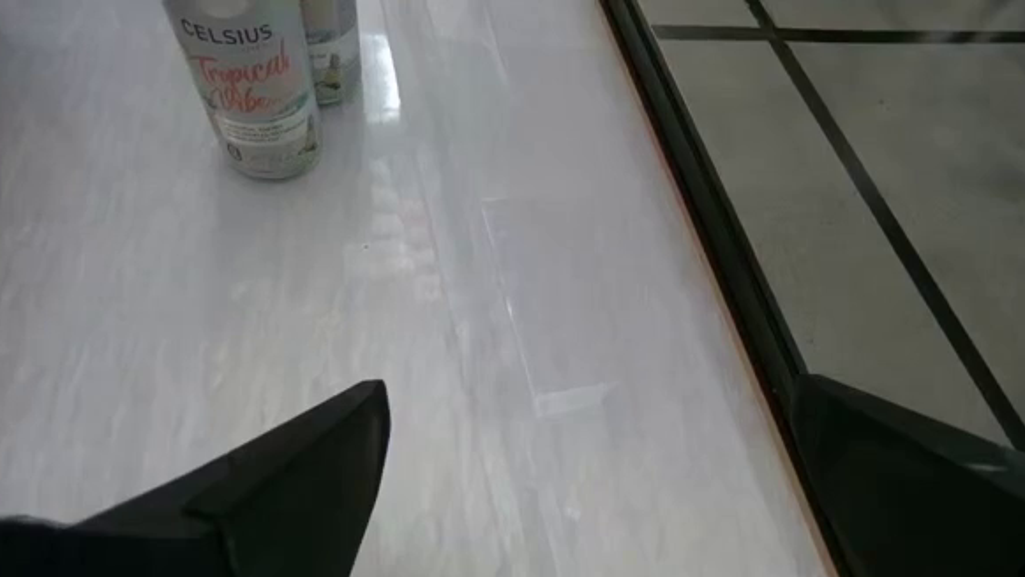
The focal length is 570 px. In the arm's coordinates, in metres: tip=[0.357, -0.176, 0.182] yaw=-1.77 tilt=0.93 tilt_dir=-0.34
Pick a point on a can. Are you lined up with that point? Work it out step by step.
Can: pixel (242, 37)
Spot straight below the gripper: (481, 564)
Error right in the image ≈ -0.130 m
Error up in the image ≈ 0.195 m
Image right, in the arm's axes = (cos(yaw), sin(yaw)) = (cos(-1.77), sin(-1.77)) = (-0.198, -0.980)
Image up, in the arm's axes = (-sin(yaw), cos(yaw)) = (0.980, -0.198)
Move = error right * image right + error up * image up = -0.130 * (-0.198, -0.980) + 0.195 * (0.980, -0.198) = (0.217, 0.089) m
New position = tip + move = (0.357, -0.176) + (0.217, 0.089) = (0.574, -0.087) m
Length of the move = sqrt(0.217^2 + 0.089^2) = 0.235 m
Lined up (within 0.02 m)? 0.235 >= 0.02, so no
